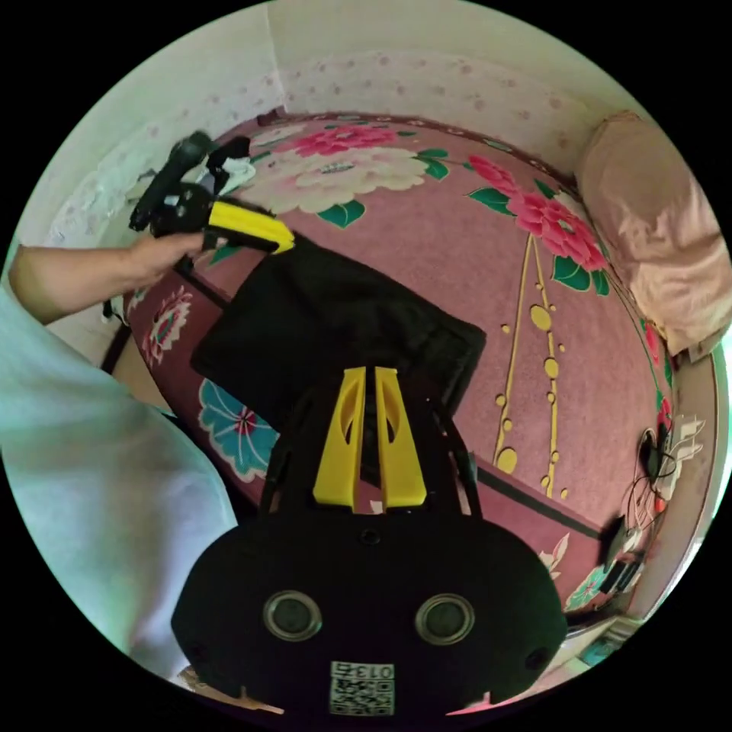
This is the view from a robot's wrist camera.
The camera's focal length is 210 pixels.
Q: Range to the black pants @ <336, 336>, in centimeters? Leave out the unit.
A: 34.4
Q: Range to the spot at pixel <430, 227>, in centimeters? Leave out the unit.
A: 45.3
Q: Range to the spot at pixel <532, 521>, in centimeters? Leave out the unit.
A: 25.9
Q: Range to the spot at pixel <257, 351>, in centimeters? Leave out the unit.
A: 34.4
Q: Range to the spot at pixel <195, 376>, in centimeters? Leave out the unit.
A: 36.1
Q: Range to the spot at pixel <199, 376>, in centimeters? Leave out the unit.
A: 36.0
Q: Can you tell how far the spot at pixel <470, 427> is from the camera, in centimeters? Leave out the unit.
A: 31.4
